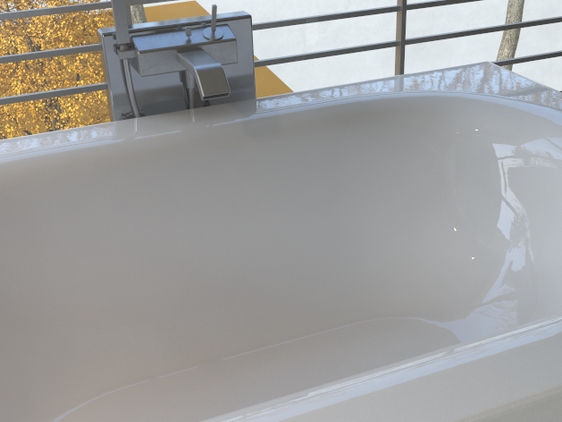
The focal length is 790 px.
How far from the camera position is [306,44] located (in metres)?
4.26

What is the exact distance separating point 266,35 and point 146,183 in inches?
95.7

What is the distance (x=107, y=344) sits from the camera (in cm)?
187

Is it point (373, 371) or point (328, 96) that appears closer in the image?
point (373, 371)

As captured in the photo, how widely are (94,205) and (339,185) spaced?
64 cm

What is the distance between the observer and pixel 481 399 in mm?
1033

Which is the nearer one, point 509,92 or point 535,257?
point 535,257

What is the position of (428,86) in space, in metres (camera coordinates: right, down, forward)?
(0.41, -0.35, 2.21)

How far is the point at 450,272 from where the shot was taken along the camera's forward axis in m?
2.07

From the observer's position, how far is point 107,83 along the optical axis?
6.75 feet

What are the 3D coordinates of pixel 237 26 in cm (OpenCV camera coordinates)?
(-12, -49, 212)

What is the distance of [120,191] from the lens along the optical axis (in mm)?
1905

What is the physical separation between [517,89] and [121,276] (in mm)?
1163

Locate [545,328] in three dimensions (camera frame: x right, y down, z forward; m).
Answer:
(0.40, 0.18, 1.17)

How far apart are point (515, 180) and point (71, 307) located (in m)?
1.14

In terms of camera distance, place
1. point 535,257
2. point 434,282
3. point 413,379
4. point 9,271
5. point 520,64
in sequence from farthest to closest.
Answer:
point 520,64 → point 434,282 → point 535,257 → point 9,271 → point 413,379

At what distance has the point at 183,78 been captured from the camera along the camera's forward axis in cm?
212

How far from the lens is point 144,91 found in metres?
2.10

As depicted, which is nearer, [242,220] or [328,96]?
[242,220]

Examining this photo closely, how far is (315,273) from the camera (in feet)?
6.76

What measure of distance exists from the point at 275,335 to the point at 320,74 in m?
2.63

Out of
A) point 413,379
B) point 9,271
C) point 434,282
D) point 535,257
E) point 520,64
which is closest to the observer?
point 413,379

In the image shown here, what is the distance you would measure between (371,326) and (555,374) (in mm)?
951
